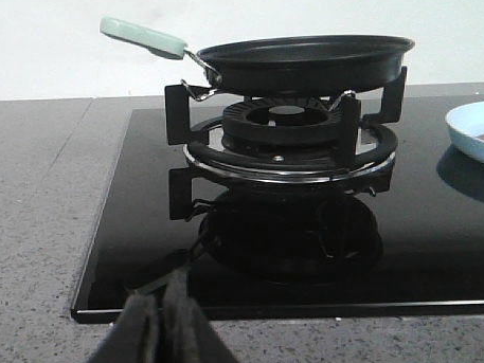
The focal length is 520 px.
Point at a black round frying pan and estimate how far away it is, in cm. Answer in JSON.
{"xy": [332, 65], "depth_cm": 34.2}
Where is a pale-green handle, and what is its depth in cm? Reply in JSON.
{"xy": [162, 43], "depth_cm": 36.7}
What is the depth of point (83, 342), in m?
0.23
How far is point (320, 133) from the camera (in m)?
0.40
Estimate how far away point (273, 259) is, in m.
0.29
